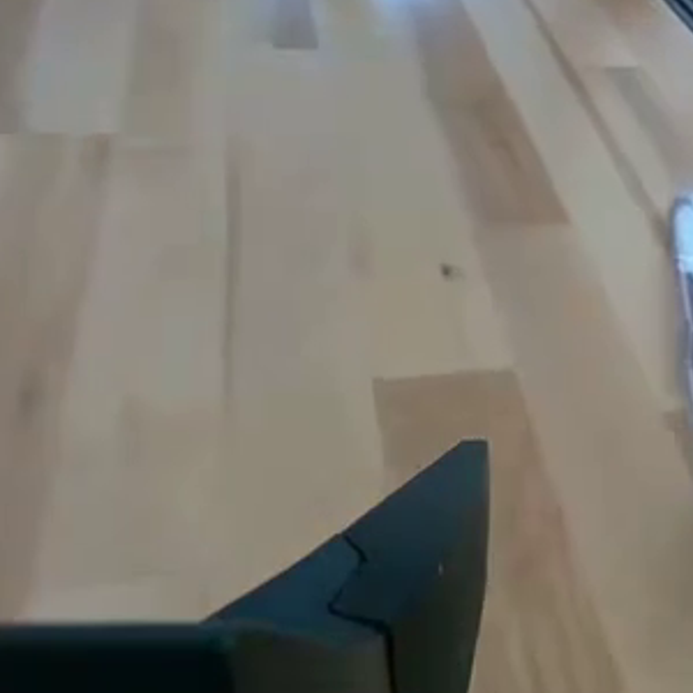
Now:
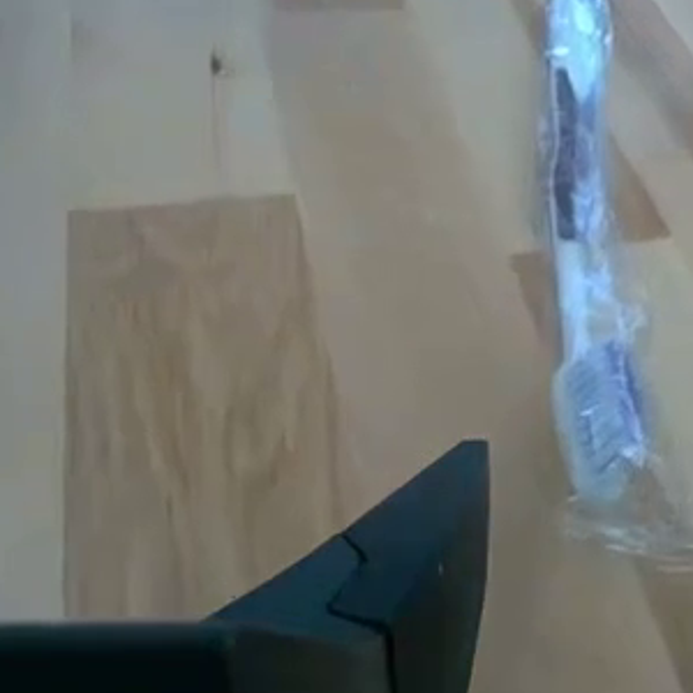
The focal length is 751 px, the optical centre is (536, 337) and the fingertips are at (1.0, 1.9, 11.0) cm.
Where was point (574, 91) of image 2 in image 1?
out of view
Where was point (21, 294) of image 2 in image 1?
[353, 437]
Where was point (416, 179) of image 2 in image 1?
[593, 357]
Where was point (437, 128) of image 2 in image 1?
[602, 317]
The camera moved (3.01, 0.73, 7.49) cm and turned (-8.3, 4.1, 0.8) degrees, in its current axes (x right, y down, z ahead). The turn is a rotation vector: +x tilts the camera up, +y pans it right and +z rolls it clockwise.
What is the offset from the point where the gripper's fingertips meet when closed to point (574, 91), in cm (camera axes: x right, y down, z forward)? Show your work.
Match in image 1: out of view, so can't triangulate
Estimated depth: about 21.3 cm
Right of the camera = (x - centre x) * depth / focal length = (574 - 536) * 21.3 / 751 = 1.1 cm
Down from the camera = (y - centre y) * depth / focal length = (91 - 337) * 21.3 / 751 = -7.0 cm
From the fingertips = (right, down, depth) - fingertips = (1.1, -7.0, 21.3) - (1.0, 1.9, 11.0) = (0.1, -8.9, 10.3) cm
Is that point where the fingertips would close? no
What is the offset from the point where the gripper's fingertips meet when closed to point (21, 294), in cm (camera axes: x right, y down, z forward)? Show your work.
Match in image 1: (353, 437)
Lens distortion: small
With the camera's turn undone = (353, 437) rotated by (8.3, -4.1, -0.8) degrees = (298, 331)
Parallax in x = 298 - 21 = 277 px
Pixels from centre = 298 - 536 = -238 px
Depth = (focal length * move right - pixels from centre * move ahead) / parallax = (751 * 3.01 - (-238) * 7.49) / 277 = (2260.51 - (-1782.62)) / 277 = 4043.13 / 277 = 14.6 cm
Right of the camera = (x - centre x) * depth / focal length = (21 - 536) * 14.6 / 751 = -10.0 cm
Down from the camera = (y - centre y) * depth / focal length = (294 - 337) * 14.6 / 751 = -0.8 cm
From the fingertips = (right, down, depth) - fingertips = (-10.0, -0.8, 14.6) - (1.0, 1.9, 11.0) = (-11.0, -2.7, 3.6) cm
Is that point where the fingertips would close? no
